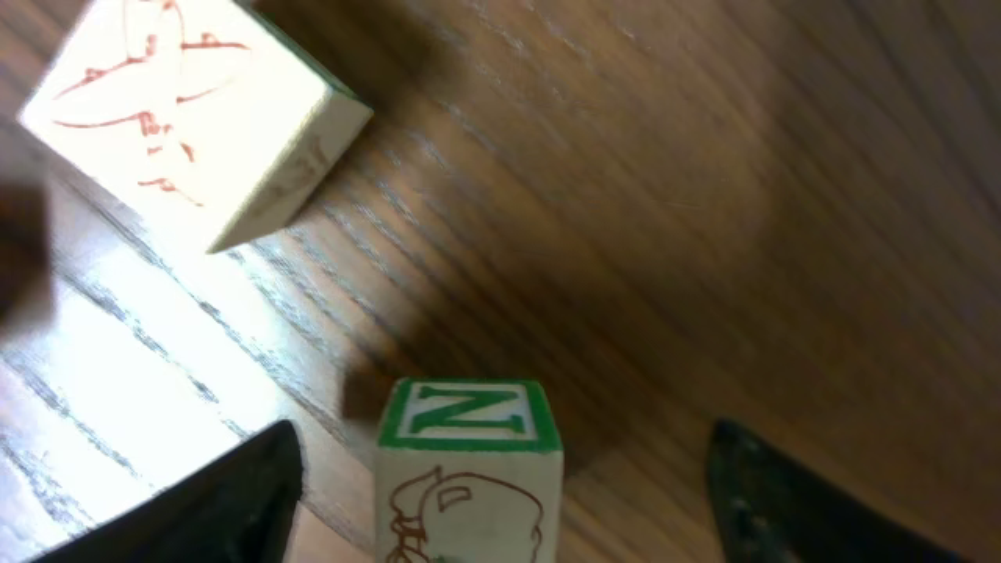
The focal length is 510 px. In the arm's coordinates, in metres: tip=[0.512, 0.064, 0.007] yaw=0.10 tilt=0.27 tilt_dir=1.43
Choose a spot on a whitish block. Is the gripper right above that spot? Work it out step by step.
Whitish block: pixel (471, 451)
Spot straight below the gripper: (494, 465)
Offset right in the picture ≈ -0.004 m
Offset up in the picture ≈ 0.012 m
Picture right, in the arm's axes = (cos(yaw), sin(yaw)) = (cos(0.10), sin(0.10)) = (0.995, 0.100)
Picture up, in the arm's axes = (-sin(yaw), cos(yaw)) = (-0.100, 0.995)
Move = offset right × picture right + offset up × picture up = -0.004 × (0.995, 0.100) + 0.012 × (-0.100, 0.995) = (-0.005, 0.012) m
New position = tip + move = (0.512, 0.064) + (-0.005, 0.012) = (0.507, 0.076) m
Length of the move = √((-0.005)² + 0.012²) = 0.013 m
Lined up (within 0.02 m)? 0.013 < 0.02, so yes
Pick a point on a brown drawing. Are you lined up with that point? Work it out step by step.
Brown drawing: pixel (432, 494)
Spot straight below the gripper: (494, 465)
Offset right in the picture ≈ -0.011 m
Offset up in the picture ≈ 0.005 m, after correcting for the viewing angle (in raw pixels, the point is below the landing spot)
Picture right, in the arm's axes = (cos(yaw), sin(yaw)) = (cos(0.10), sin(0.10)) = (0.995, 0.100)
Picture up, in the arm's axes = (-sin(yaw), cos(yaw)) = (-0.100, 0.995)
Move = offset right × picture right + offset up × picture up = -0.011 × (0.995, 0.100) + 0.005 × (-0.100, 0.995) = (-0.011, 0.004) m
New position = tip + move = (0.512, 0.064) + (-0.011, 0.004) = (0.501, 0.068) m
Length of the move = √((-0.011)² + 0.004²) = 0.012 m
Lined up (within 0.02 m)? 0.012 < 0.02, so yes
